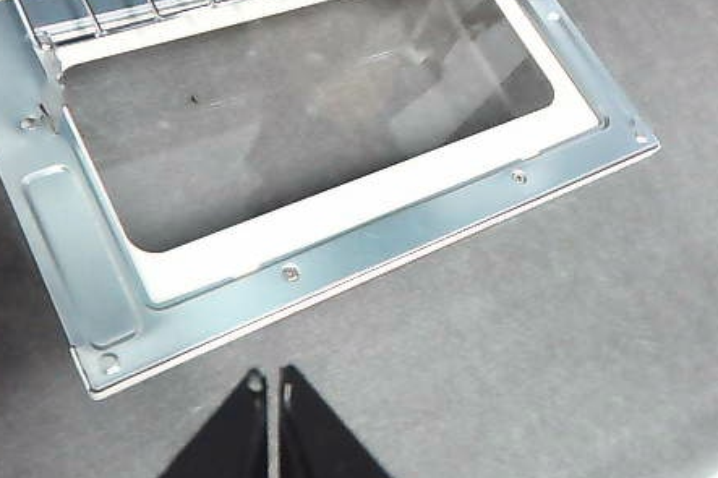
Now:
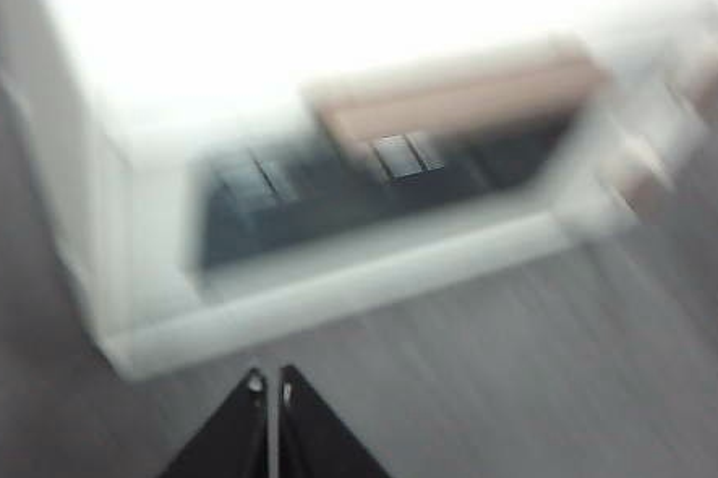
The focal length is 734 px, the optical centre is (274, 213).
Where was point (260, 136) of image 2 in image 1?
out of view
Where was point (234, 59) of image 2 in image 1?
out of view
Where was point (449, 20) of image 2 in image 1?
out of view
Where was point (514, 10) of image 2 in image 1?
out of view
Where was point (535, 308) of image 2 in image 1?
[447, 0]
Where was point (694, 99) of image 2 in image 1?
out of view
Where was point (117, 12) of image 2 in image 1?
out of view
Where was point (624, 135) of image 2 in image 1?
out of view
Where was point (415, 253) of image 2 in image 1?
out of view
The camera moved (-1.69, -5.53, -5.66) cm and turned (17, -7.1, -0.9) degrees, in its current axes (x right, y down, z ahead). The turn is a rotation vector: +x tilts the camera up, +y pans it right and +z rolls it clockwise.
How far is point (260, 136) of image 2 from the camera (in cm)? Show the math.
In image 1: out of view, so can't triangulate
Estimated depth ≈ 28.5 cm
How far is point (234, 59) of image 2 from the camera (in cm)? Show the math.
In image 1: out of view, so can't triangulate
Estimated depth ≈ 26.7 cm
